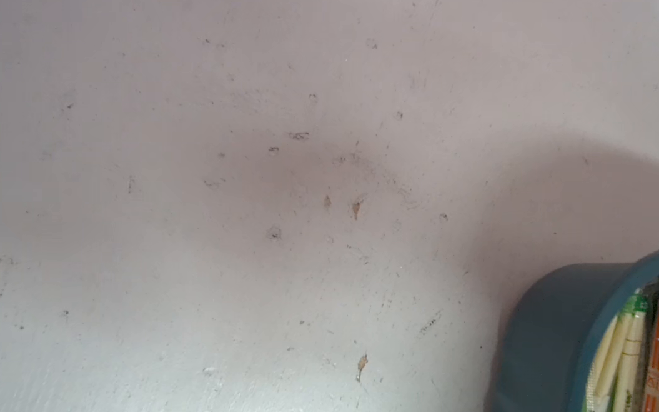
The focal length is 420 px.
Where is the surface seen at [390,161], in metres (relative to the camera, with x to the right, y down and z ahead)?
(0.026, -0.017, 0.176)

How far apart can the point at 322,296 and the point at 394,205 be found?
4.6cm

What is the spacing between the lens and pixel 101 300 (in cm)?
15.9

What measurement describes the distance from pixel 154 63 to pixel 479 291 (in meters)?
0.15

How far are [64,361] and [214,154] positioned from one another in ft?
0.28

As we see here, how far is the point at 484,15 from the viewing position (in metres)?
0.18

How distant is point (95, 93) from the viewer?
163 mm

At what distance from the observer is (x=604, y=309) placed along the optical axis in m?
0.12

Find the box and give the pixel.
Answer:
[523, 376]

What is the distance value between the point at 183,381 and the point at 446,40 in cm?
16.7

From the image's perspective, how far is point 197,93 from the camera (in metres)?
0.17

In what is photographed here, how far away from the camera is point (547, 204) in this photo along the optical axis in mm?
184

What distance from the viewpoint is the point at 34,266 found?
0.517 ft

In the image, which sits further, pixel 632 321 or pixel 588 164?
pixel 588 164

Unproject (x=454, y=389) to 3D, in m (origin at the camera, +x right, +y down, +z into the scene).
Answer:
(0.056, 0.077, 0.174)

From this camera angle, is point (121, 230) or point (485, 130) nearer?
point (121, 230)

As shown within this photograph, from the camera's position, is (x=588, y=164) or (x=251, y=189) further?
(x=588, y=164)

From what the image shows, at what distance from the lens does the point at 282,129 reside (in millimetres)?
171
